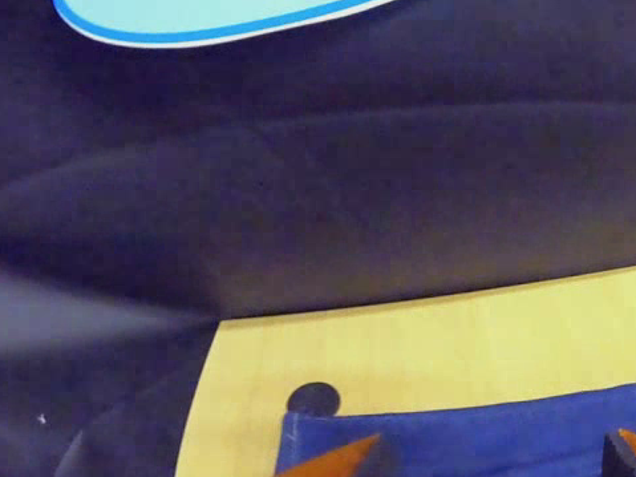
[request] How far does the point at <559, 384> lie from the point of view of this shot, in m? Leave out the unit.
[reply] 0.290
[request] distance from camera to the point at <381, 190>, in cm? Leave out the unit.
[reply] 29.9
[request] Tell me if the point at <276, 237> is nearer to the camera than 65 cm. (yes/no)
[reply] yes
